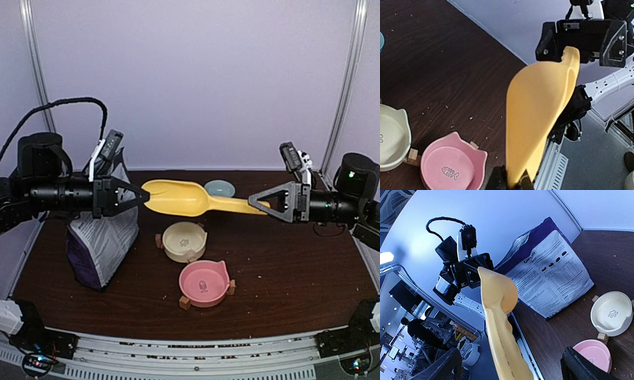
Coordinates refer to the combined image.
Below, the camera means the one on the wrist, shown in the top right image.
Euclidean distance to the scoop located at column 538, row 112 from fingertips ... 3.6 cm
